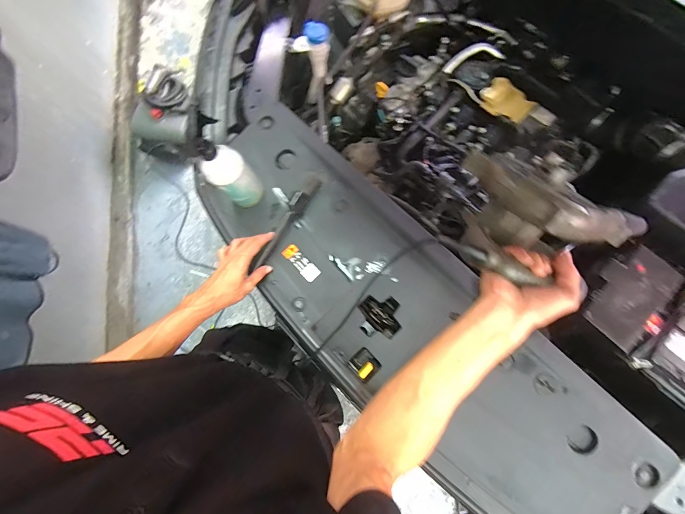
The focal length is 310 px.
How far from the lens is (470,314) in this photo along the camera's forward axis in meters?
0.38

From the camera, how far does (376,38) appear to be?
2.894 feet

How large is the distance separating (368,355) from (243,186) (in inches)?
15.89

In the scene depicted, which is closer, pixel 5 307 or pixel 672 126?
pixel 672 126

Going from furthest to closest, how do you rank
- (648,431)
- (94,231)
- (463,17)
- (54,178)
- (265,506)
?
(94,231) > (54,178) > (463,17) > (648,431) > (265,506)

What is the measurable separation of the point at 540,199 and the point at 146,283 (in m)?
1.69

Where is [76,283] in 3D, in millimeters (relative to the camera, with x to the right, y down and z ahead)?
(-1222, 123, 1416)

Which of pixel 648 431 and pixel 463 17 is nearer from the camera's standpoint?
pixel 648 431

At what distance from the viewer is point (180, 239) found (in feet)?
5.32

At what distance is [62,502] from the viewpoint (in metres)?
0.17

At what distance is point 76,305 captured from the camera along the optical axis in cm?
143.7

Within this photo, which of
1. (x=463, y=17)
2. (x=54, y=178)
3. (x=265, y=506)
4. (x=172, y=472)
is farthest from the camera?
(x=54, y=178)

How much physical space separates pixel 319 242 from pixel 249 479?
1.374 ft

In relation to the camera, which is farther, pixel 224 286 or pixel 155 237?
pixel 155 237

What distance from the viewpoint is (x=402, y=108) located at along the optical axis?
2.691ft

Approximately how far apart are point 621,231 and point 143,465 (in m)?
0.60

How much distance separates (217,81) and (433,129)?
527 millimetres

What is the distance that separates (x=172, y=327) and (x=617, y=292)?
2.608ft

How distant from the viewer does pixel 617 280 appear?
59.6 centimetres

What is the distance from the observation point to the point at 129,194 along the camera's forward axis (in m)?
1.62

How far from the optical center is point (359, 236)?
0.62 meters

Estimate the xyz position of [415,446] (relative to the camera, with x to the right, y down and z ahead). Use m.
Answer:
(0.089, 0.230, 0.375)

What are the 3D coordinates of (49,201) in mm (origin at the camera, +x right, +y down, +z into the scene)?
(-1288, -244, 1358)
